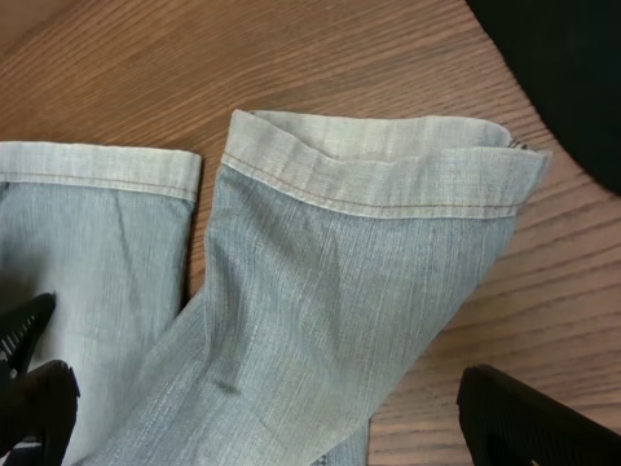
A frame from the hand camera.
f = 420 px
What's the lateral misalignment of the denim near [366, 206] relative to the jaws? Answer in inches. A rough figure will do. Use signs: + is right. 2
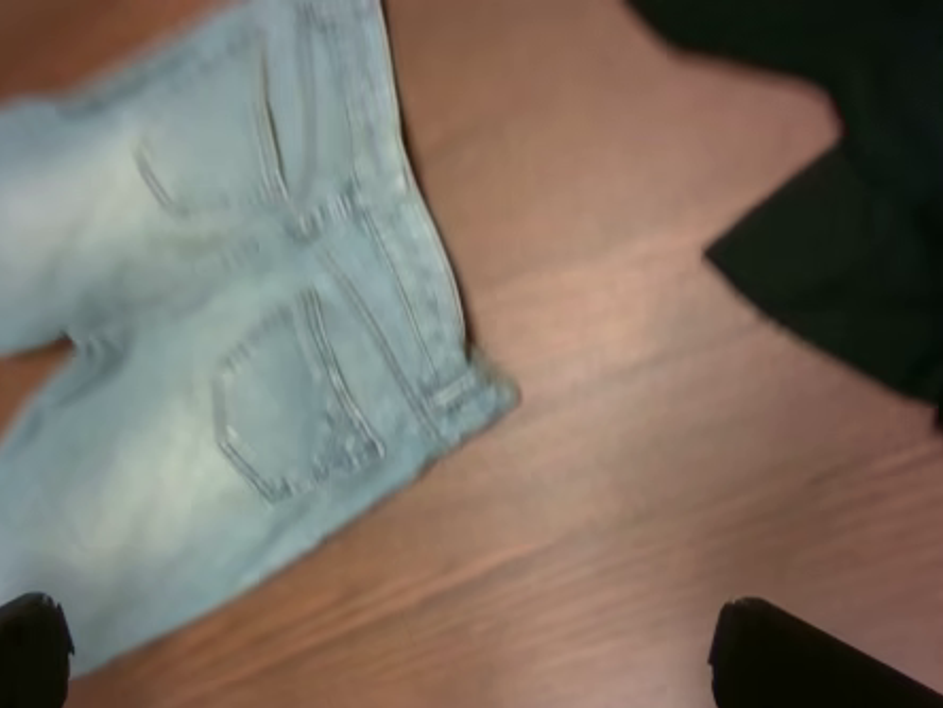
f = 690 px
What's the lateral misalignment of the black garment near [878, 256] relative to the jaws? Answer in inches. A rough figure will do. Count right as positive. 11
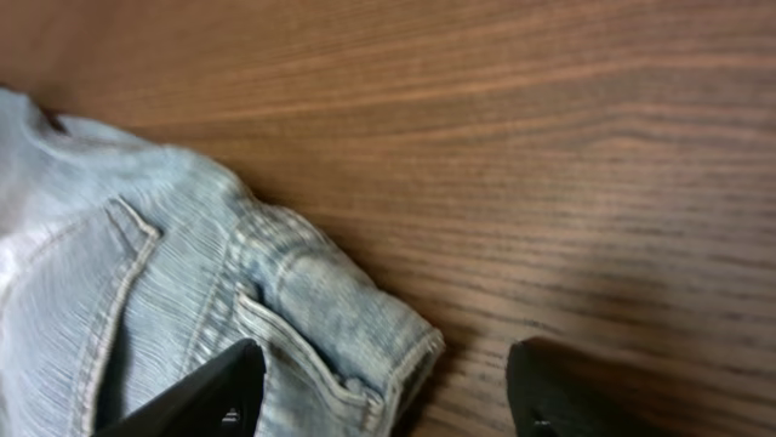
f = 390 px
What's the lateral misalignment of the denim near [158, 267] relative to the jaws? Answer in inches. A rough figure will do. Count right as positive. -3
